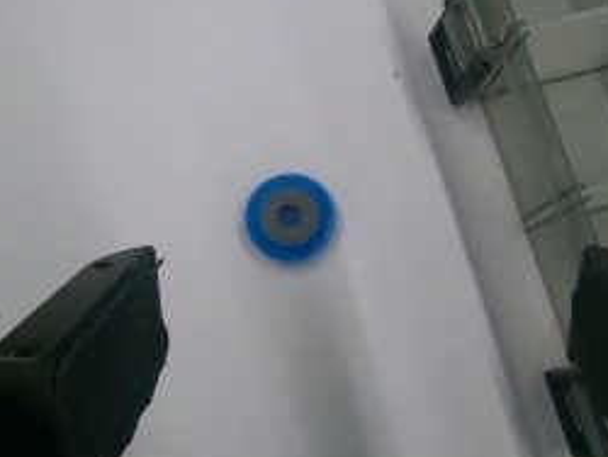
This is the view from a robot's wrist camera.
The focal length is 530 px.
Question: Verify: width of the blue disc > 7cm? True or false?
Answer: false

Question: How far is the blue disc from me, looking through this camera in centimeters?
Answer: 17.1cm

